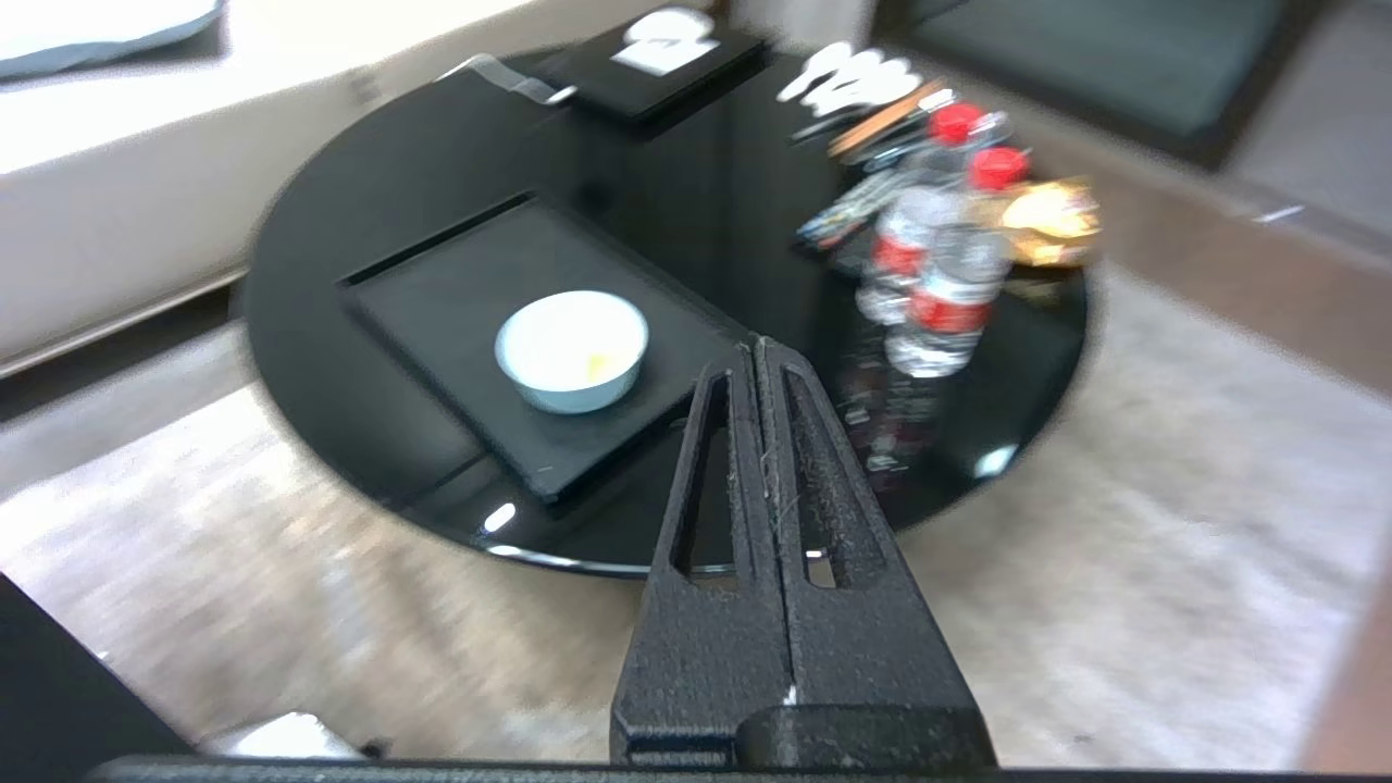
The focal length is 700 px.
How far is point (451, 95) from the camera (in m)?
1.005
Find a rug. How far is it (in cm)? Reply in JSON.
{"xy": [1147, 578], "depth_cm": 97.8}
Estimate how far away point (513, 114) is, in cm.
97.0
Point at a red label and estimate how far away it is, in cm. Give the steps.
Location: (944, 317)
Opposite edges: (911, 308), (985, 320)
Span in the image = sqrt((985 - 911)**2 + (320 - 308)**2) = 75 px
Actual span ~ 6.6 cm
Distance = focal length * actual span / span in the image = 700 * 6.6 / 75 = 61.6 cm
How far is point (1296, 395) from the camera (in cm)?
121.1
